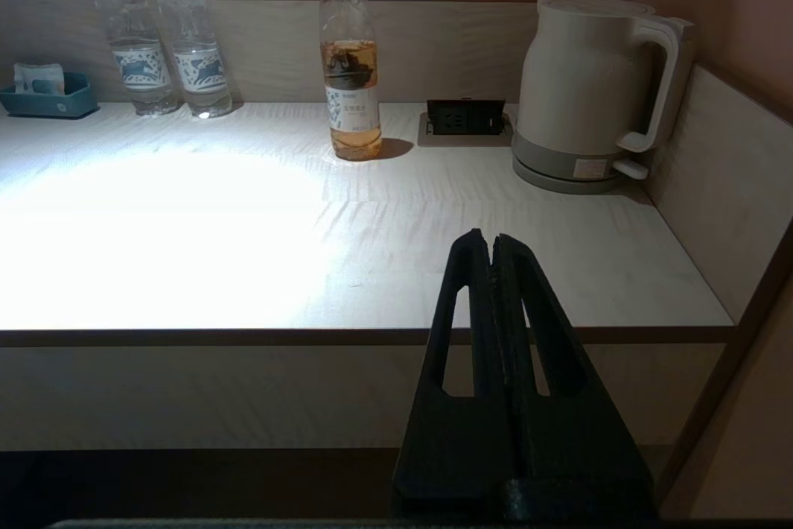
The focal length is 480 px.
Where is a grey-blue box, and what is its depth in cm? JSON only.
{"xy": [71, 105], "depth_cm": 71.1}
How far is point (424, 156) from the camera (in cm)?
63.0
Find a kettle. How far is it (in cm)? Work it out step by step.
Position in the image: (578, 142)
Opposite edges: (522, 79), (676, 115)
Span in pixels = sqrt((676 - 522)^2 + (115 - 79)^2) = 158 px
True span ≈ 16.9 cm
Depth = focal length * true span / span in pixels = 480 * 16.9 / 158 = 51.3 cm
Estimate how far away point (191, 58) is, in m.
0.685
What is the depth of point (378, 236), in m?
0.483
